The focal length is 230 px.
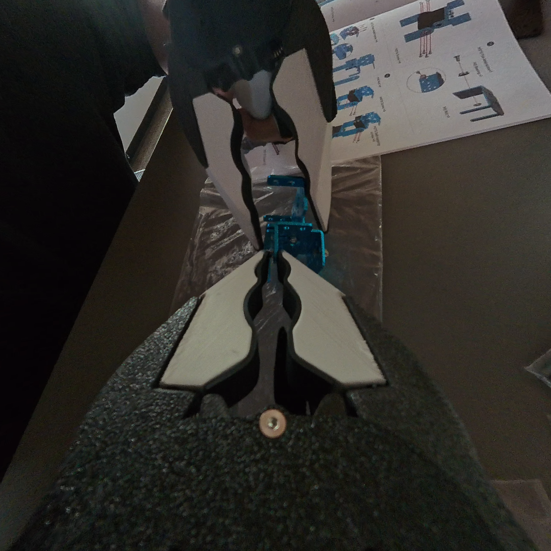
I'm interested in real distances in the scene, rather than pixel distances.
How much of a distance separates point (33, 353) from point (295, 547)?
0.939 ft

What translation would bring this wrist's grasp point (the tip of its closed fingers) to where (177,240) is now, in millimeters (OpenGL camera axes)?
(-100, 21, -86)

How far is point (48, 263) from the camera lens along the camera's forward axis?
21.8 cm

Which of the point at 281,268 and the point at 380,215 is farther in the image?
the point at 380,215

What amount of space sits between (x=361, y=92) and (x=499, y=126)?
12.8 cm

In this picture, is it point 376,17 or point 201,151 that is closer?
point 201,151

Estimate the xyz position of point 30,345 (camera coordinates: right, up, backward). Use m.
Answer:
(-0.222, -0.063, -0.209)

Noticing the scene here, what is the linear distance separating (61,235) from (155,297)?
0.114 m

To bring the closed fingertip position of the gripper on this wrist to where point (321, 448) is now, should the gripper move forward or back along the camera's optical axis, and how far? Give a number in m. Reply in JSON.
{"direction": "back", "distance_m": 0.105}

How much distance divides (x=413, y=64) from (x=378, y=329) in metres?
0.300

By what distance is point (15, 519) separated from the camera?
0.177 meters

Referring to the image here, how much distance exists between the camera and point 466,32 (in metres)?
0.229

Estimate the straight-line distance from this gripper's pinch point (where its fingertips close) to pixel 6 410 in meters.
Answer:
0.273

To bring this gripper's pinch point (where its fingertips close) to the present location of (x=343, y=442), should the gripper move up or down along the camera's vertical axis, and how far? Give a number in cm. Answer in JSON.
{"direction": "down", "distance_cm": 5.0}

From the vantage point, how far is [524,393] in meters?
0.128

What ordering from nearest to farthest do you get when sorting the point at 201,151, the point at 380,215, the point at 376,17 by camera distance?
1. the point at 201,151
2. the point at 380,215
3. the point at 376,17

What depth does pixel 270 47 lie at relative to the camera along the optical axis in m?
0.134

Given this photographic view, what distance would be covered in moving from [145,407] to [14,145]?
10.66 inches

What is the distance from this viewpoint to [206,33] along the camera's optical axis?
0.436 ft

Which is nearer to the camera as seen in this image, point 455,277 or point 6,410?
point 455,277

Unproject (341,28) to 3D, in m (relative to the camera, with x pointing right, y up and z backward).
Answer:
(0.080, 0.303, -0.284)

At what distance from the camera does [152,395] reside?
6.1 cm

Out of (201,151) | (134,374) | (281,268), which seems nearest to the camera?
(134,374)

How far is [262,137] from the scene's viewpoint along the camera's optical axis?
191mm

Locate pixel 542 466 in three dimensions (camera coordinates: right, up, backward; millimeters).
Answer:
(134, -96, -116)

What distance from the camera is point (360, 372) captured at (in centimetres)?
6.6

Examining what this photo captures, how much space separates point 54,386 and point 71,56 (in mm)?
327
